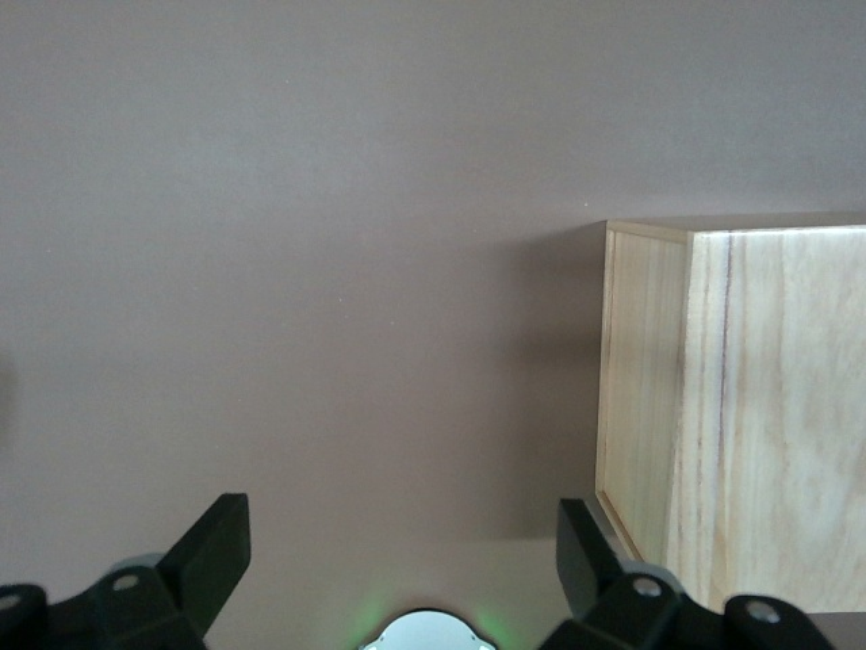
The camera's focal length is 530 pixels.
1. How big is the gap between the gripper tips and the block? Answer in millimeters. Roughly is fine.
372 millimeters.
